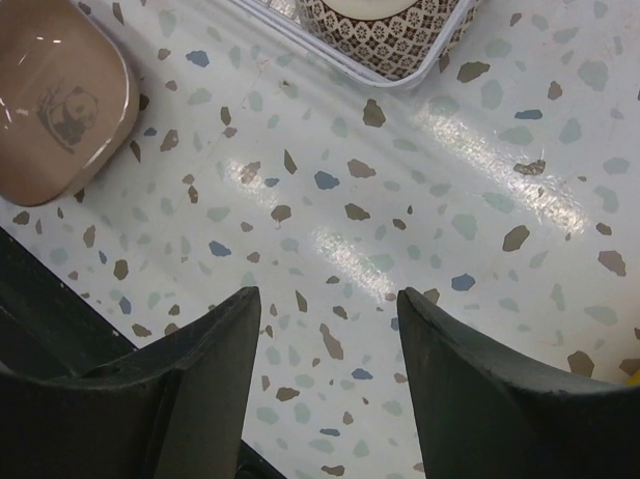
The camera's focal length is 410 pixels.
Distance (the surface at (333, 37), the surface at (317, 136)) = 7.6 cm
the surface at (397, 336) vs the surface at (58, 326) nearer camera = the surface at (397, 336)
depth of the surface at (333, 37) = 23.2 cm
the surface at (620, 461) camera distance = 3.9 cm
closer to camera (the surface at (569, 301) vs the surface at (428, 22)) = the surface at (428, 22)
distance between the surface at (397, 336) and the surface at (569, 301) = 11.9 cm
